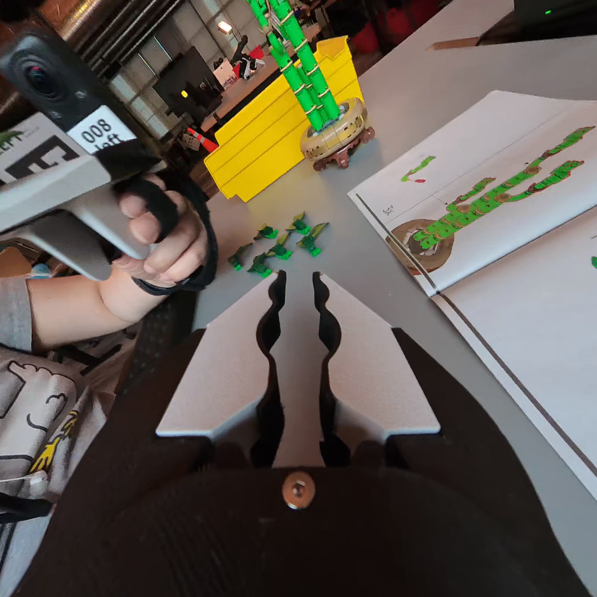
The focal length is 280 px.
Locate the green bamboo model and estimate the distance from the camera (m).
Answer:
[302, 69], 0.336 m

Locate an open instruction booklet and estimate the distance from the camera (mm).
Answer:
(508, 225), 176 mm

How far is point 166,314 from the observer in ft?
1.225

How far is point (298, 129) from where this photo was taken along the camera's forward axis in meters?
0.462

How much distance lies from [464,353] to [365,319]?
0.092 metres

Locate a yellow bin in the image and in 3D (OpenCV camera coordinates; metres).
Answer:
[270, 147], at (-0.046, -0.260, 0.473)

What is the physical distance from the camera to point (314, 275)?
133 mm

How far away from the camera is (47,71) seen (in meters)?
0.191

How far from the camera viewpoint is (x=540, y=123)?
22.0cm

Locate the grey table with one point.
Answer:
[350,286]

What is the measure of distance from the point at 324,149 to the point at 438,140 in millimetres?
137

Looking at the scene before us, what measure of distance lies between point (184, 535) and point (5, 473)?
0.374 meters

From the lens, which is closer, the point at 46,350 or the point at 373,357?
the point at 373,357

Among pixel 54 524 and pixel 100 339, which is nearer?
pixel 54 524

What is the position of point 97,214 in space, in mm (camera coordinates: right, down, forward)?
(-110, -46, 154)

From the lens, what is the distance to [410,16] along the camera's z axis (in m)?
2.711

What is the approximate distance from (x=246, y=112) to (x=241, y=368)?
684 millimetres

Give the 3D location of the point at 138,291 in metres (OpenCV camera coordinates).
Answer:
(-0.217, -0.011, 0.384)

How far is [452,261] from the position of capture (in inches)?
7.28

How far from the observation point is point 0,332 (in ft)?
1.203

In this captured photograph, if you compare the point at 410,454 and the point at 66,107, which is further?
the point at 66,107
